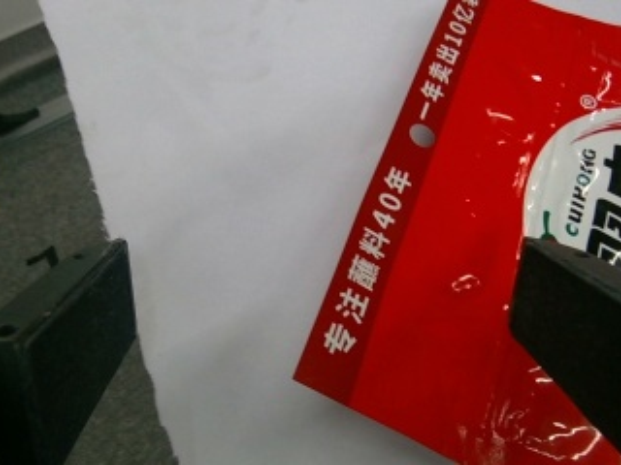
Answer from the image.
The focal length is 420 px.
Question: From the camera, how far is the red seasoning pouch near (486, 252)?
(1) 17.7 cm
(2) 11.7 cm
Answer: 2

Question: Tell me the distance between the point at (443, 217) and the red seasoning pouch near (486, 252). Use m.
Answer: 0.015 m.

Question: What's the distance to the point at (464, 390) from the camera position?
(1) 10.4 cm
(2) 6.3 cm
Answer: 1

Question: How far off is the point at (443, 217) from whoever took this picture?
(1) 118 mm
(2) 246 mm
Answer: 1

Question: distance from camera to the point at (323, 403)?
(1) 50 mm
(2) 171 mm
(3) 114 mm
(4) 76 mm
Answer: 3

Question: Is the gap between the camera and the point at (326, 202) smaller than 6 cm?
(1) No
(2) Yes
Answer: 1

